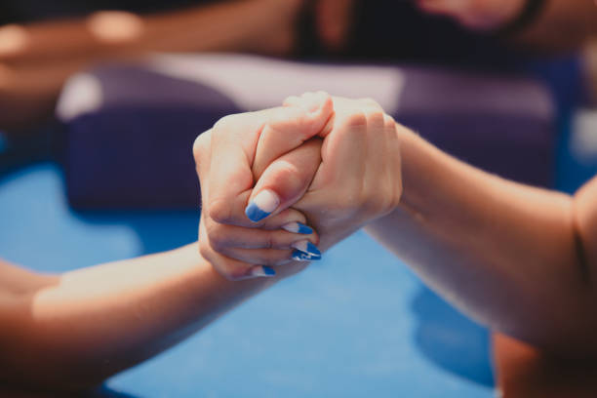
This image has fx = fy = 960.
Q: what length is the purple cushion seen at x=202, y=91
Roughly is fine. Use a full sentence.
A: The longest measurement of the purple cushion seen at x=202, y=91 is around 48 centimeters.
